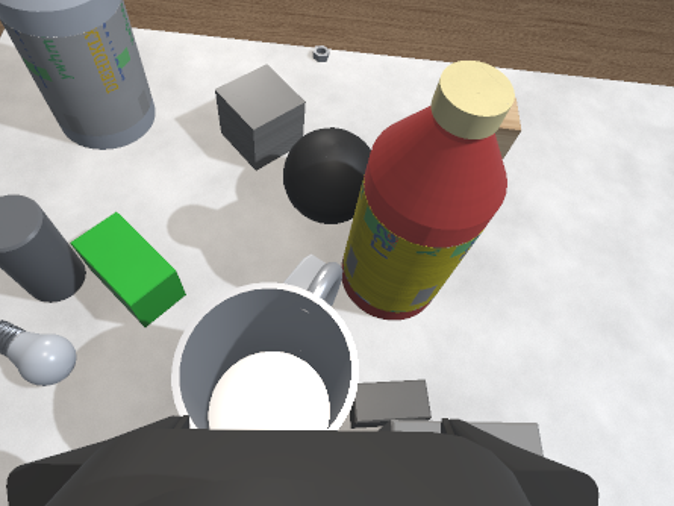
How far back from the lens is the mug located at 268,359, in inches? 12in.
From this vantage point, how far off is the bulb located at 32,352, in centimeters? 26cm.
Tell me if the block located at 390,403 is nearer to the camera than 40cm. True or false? True.
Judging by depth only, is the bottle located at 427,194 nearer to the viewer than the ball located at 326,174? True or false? True.
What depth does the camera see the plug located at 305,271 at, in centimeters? 32cm.
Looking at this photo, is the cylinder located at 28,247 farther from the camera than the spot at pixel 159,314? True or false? False.
